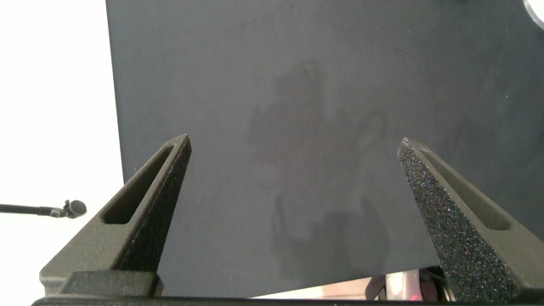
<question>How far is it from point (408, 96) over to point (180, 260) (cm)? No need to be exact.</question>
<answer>Looks like 35 centimetres.</answer>
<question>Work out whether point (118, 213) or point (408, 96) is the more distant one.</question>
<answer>Point (408, 96), I'd say.</answer>
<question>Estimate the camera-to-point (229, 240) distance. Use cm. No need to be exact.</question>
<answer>34 centimetres from the camera.</answer>
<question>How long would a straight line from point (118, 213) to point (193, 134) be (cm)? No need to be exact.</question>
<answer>That's roughly 30 centimetres.</answer>
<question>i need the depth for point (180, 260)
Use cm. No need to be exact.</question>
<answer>It's about 35 centimetres away.</answer>
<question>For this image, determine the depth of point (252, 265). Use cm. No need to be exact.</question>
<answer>It's about 33 centimetres away.</answer>
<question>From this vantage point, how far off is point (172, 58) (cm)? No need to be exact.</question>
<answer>Somewhere near 40 centimetres.</answer>
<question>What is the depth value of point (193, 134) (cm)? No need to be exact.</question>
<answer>Its depth is about 38 centimetres.</answer>
